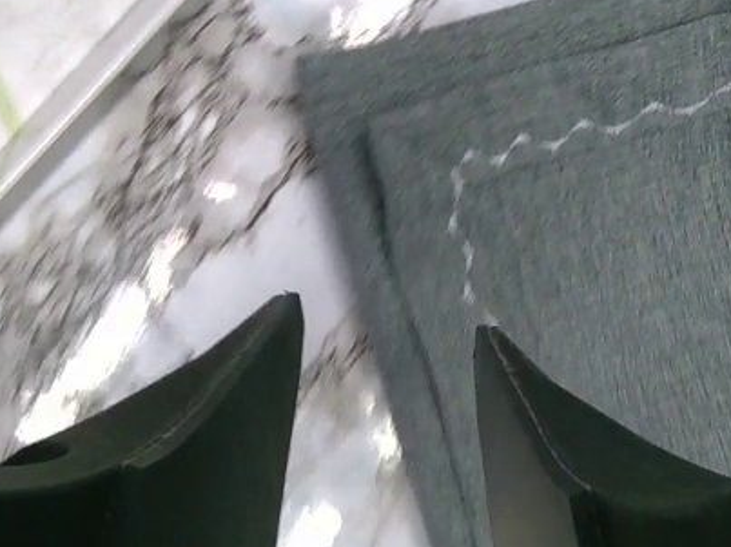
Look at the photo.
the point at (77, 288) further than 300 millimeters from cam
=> No.
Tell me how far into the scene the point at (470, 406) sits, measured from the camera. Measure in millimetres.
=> ~208 millimeters.
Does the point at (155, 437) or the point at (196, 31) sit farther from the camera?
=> The point at (196, 31).
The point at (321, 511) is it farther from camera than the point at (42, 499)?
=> Yes.
